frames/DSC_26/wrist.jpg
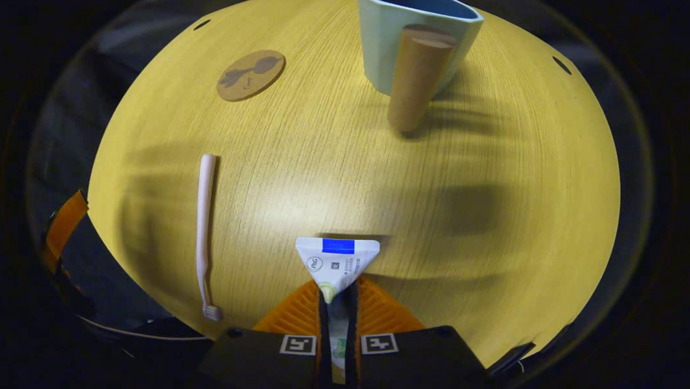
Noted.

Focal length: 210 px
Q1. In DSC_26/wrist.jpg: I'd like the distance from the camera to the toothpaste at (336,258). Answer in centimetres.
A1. ~11.9 centimetres

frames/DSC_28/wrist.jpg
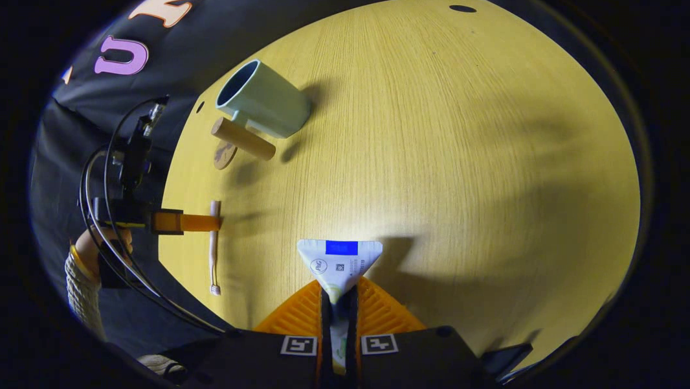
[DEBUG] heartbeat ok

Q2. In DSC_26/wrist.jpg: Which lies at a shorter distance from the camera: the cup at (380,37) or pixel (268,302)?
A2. the cup at (380,37)

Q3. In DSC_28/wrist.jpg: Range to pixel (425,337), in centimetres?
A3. ~6.0 centimetres

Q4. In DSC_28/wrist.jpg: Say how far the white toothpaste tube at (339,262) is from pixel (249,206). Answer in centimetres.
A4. ~19.9 centimetres

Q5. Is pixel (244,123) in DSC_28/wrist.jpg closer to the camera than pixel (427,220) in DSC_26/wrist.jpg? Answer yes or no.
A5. no

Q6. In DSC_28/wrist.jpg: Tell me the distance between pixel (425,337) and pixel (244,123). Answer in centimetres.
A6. ~24.6 centimetres

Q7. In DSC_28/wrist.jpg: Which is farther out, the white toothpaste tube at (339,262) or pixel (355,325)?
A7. the white toothpaste tube at (339,262)

